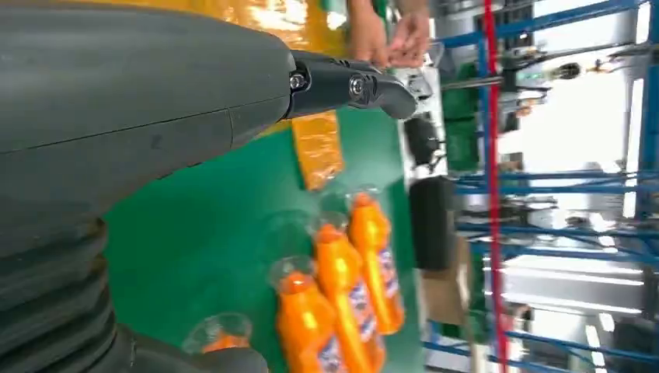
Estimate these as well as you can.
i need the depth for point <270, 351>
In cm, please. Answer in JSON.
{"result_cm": 42.0}
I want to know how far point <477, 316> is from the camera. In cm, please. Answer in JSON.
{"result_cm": 236.6}
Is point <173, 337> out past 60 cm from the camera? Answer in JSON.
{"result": false}
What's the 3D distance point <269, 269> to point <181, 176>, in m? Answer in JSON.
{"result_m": 0.168}
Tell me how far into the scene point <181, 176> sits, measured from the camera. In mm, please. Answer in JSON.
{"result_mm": 321}
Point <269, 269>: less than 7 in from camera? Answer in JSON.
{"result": false}
